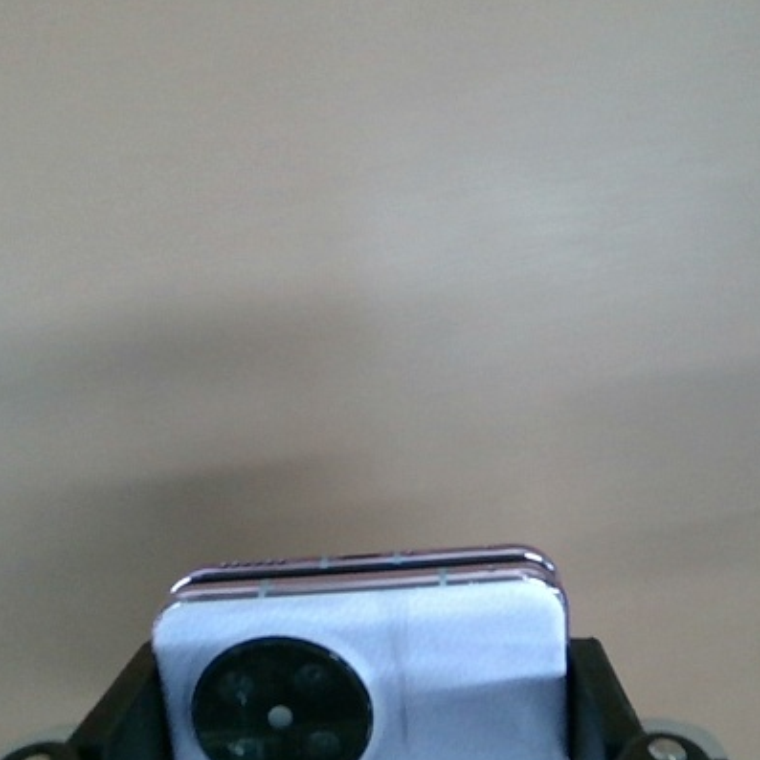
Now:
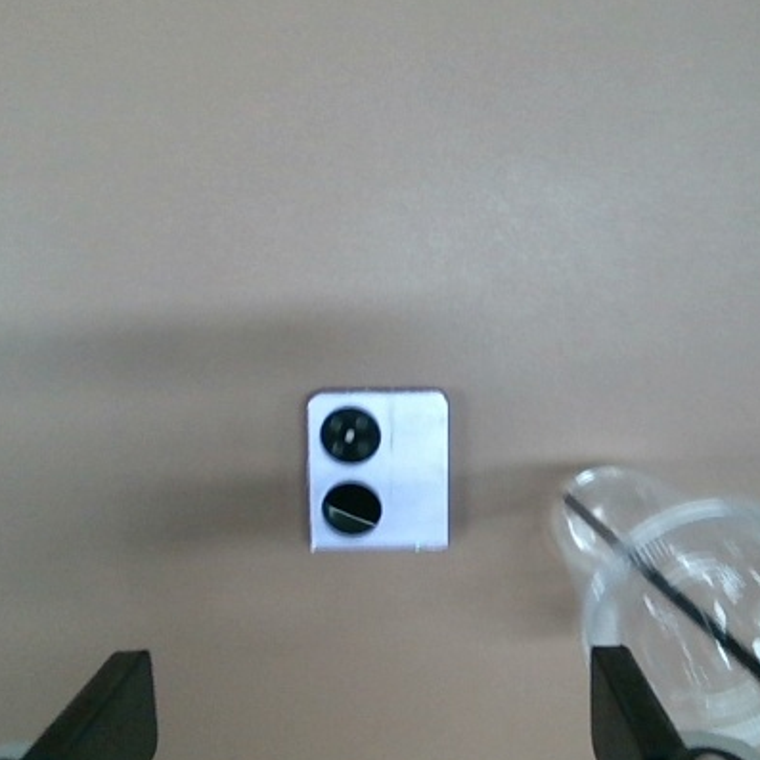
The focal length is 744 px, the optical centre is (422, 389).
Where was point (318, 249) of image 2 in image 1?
[619, 252]
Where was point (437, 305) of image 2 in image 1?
out of view
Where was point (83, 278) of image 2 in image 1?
[335, 326]
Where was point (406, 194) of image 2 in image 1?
[719, 170]
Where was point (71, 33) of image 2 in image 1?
[292, 21]
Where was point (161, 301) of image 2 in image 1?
[434, 341]
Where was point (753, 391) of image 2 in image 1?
out of view
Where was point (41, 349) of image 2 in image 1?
[291, 420]
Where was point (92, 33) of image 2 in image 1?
[318, 18]
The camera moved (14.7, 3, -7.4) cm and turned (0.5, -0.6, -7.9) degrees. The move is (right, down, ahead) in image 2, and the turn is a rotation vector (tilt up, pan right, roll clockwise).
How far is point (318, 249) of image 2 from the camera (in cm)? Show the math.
In image 1: (619, 252)
Lens distortion: small
Corrected for the turn = (619, 252) rotated by (-0.5, 0.6, 7.9) degrees = (644, 287)
Disparity in x = 644 - 318 = 326 px
Pixels from centre = 644 - 422 = 222 px
Depth = (focal length * move right - pixels from centre * move ahead) / disparity = (744 * 14.7 - 222 * (-7.4)) / 326 = (10936.8 - (-1642.8)) / 326 = 12579.6 / 326 = 38.6 cm
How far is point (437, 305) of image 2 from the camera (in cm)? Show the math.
In image 1: out of view, so can't triangulate
Depth by eye ~ 39.1 cm
